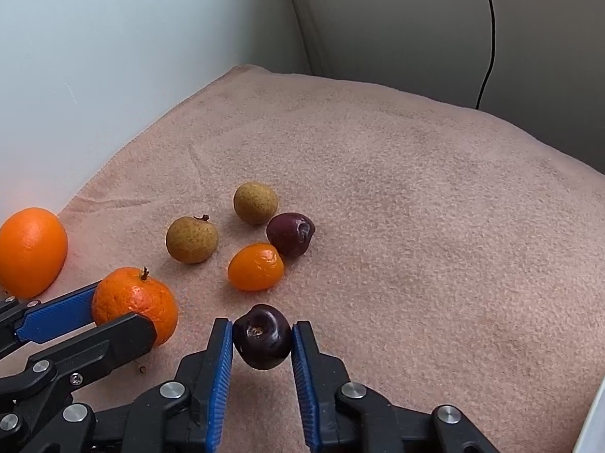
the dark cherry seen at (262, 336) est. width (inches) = 0.8
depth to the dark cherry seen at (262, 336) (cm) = 11.2
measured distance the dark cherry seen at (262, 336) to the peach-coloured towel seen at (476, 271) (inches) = 4.3
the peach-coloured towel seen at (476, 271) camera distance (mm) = 131
